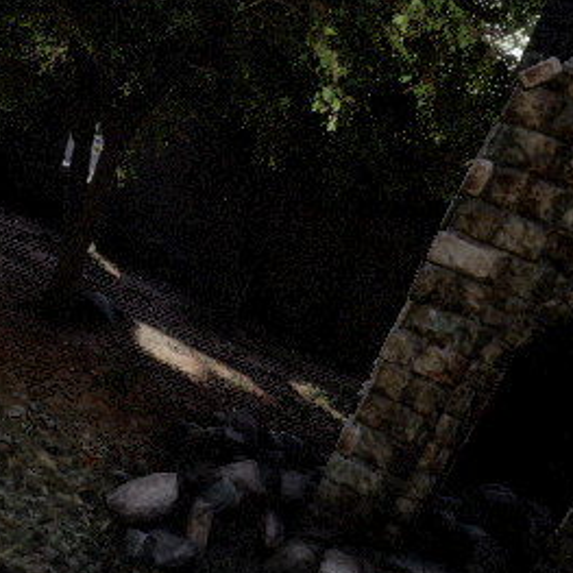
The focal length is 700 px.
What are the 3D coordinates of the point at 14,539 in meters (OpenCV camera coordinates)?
(-3.10, 2.87, 7.21)

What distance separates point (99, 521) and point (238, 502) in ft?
6.31

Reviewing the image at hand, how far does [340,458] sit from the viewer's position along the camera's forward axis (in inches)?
349

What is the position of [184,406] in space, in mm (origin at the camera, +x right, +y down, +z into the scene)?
(-1759, 2032, 11406)

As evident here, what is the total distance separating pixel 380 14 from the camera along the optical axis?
8707 millimetres

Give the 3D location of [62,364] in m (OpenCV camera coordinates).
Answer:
(-3.67, 1.28, 10.82)

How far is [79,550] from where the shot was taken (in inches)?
296

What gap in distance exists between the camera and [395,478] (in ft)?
28.8

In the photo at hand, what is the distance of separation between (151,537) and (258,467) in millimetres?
2379

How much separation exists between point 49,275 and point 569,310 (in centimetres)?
1111

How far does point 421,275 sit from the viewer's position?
8.68 metres

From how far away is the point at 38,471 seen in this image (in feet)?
27.5

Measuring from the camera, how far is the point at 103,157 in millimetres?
12022

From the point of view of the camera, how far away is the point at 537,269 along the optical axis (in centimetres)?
850

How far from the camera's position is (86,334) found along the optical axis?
41.0 ft

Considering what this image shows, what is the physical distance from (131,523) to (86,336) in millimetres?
4957

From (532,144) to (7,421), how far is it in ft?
23.5

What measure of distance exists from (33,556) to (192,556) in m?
2.02
